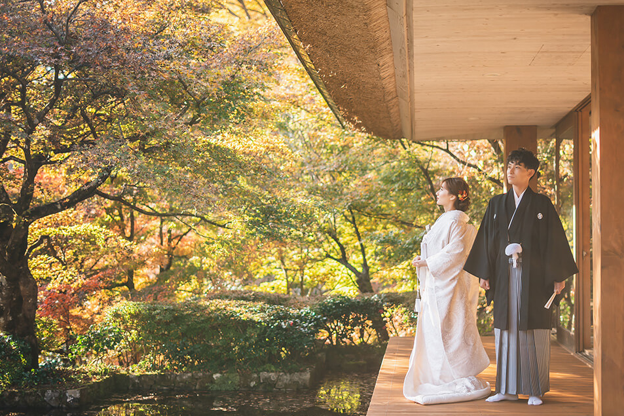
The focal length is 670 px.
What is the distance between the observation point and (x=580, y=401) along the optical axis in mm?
4062

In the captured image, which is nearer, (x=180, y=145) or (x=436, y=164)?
(x=180, y=145)

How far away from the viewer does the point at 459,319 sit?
4348mm

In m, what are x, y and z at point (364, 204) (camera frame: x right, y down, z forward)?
(0.90, -0.06, 11.51)

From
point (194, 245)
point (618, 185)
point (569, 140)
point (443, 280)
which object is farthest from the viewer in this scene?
point (194, 245)

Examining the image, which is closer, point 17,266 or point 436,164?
point 17,266

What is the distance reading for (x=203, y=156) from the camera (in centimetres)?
867

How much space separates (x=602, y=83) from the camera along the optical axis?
320 cm

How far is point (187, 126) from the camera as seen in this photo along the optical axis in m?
8.25

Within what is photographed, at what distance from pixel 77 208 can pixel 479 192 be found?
6273 millimetres

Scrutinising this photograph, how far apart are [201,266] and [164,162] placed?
186 inches

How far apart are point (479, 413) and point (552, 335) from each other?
339cm

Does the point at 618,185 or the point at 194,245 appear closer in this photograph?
the point at 618,185

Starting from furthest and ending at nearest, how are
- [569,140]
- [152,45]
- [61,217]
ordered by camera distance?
[61,217]
[152,45]
[569,140]

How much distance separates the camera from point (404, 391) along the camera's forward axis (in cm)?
427

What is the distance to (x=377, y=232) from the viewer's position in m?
11.2

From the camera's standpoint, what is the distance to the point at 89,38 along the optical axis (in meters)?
7.72

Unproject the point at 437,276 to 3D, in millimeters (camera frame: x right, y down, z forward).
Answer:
(828, 453, 4407)

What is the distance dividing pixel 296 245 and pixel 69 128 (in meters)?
5.22

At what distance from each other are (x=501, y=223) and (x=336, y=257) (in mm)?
9130

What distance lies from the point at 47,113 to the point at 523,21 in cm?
617

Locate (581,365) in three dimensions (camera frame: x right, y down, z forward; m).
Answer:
(2.15, 1.26, 5.29)

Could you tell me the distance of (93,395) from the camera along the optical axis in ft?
26.2
